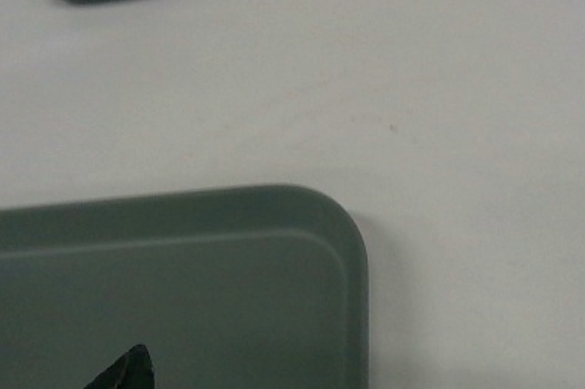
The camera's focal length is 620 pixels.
In the direction the gripper is pointing, how far off is the tray at (13,305)? -> 10.2 cm.
How far do the fingertips need to slide left or right to match up with the tray at (13,305)? -> Left by 13.3 cm.
